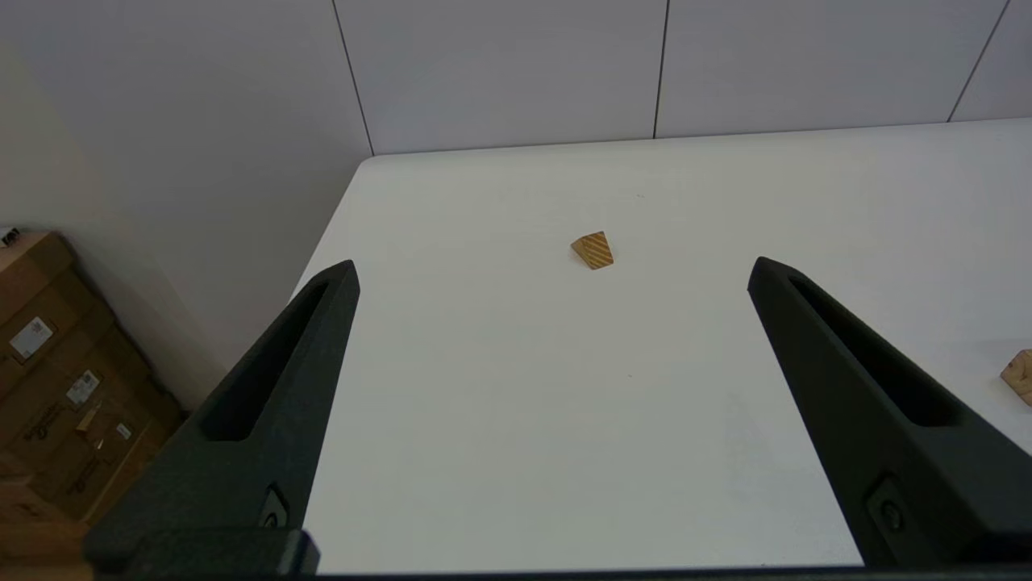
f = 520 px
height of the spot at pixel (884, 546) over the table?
24.0cm
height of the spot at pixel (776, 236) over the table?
0.0cm
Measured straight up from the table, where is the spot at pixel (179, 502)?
26.1cm
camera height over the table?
32.2cm
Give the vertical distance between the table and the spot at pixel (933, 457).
25.8cm
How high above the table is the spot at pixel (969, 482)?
25.9cm
